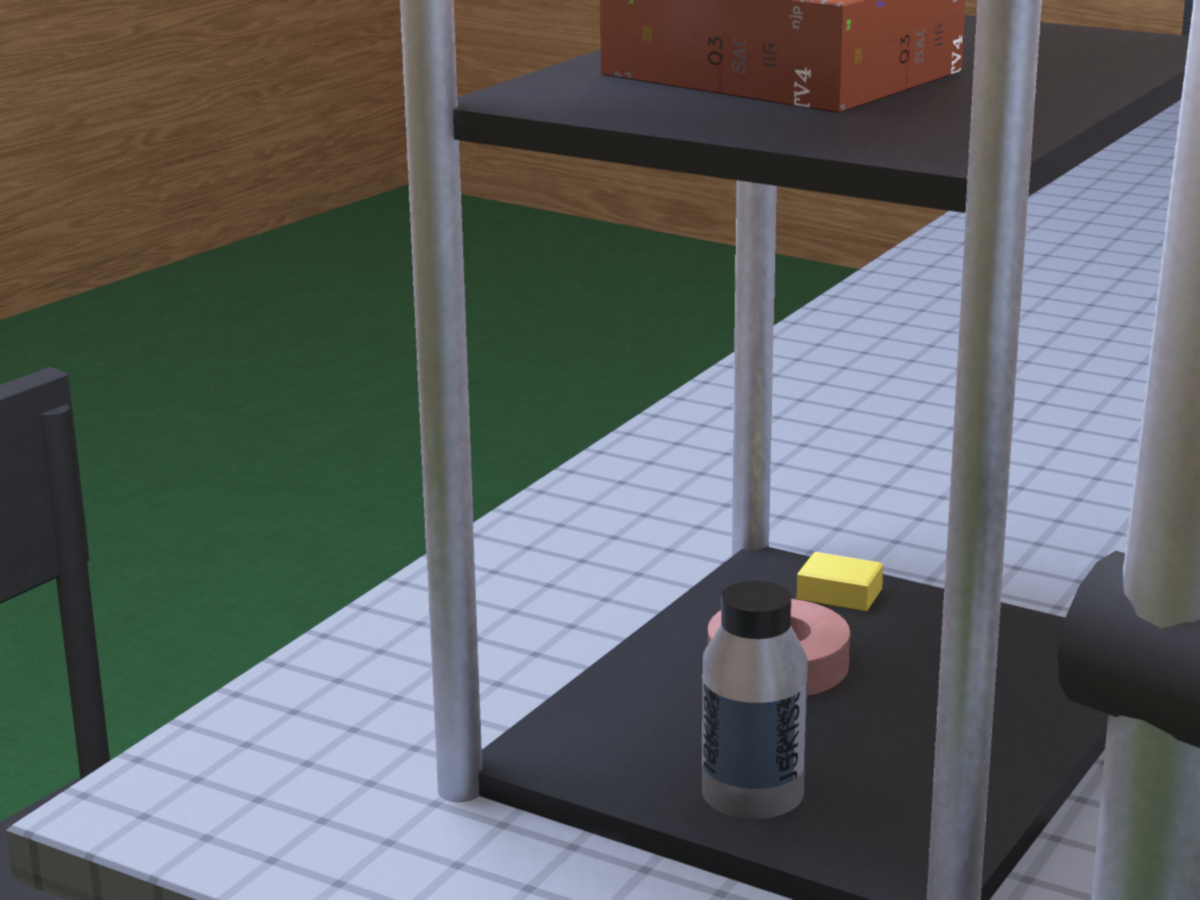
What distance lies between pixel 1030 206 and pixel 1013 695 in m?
0.925

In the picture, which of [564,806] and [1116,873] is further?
[564,806]

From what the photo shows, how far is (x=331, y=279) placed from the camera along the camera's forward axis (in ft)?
15.776

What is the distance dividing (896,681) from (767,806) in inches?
5.58

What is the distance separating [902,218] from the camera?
4726 millimetres

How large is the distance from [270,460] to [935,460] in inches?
103.09

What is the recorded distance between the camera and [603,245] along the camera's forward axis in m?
5.035

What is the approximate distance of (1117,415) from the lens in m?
1.380

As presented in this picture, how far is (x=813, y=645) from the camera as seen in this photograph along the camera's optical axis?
3.334 feet

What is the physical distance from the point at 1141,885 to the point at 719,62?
0.361 meters

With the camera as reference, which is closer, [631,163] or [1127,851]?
[1127,851]

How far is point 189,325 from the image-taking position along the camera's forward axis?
4.515 metres

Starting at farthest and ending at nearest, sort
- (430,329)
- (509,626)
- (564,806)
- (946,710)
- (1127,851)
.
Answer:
(509,626) > (564,806) > (430,329) > (946,710) > (1127,851)

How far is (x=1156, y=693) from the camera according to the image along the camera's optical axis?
0.664 m

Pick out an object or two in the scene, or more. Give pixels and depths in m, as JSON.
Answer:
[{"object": "bottle", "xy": [754, 705], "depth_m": 0.887}]

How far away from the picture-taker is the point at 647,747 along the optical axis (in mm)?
965

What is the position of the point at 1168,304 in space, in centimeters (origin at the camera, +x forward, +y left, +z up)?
(63.9, -17.4, 4.5)

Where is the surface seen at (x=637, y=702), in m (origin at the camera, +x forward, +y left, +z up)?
(1.005, -0.018, -0.121)
